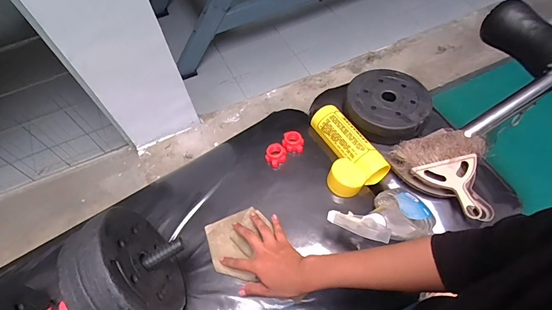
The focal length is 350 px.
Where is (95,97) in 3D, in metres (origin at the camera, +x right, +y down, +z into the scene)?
(-0.616, -0.196, 1.192)

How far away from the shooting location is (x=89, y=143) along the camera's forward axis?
55.36 inches

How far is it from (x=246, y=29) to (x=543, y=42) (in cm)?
152.5

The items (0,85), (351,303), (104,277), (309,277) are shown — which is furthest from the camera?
(0,85)

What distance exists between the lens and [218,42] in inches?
79.85

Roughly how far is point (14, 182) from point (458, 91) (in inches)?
72.26

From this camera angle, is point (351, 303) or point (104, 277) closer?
point (104, 277)

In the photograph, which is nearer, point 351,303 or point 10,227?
point 351,303

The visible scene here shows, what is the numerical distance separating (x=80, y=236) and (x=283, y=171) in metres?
0.356

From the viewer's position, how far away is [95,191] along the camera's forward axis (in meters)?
1.393

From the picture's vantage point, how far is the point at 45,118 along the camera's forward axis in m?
1.228

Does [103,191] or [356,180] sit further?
[103,191]

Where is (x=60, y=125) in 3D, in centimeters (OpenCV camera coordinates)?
(-78.6, -10.9, 127.4)

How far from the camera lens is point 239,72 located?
205.9 cm

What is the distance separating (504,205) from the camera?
78.5 cm

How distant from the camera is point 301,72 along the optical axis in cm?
208.2

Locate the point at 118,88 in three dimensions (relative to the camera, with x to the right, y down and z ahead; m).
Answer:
(-0.532, -0.225, 1.180)

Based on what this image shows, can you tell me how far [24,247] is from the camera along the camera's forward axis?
1.245 m

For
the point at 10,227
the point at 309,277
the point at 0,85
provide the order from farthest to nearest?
the point at 10,227 → the point at 0,85 → the point at 309,277

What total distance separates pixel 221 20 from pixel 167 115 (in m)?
0.735

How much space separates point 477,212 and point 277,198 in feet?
1.169

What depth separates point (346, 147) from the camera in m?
0.678

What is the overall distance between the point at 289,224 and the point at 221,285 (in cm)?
15.2
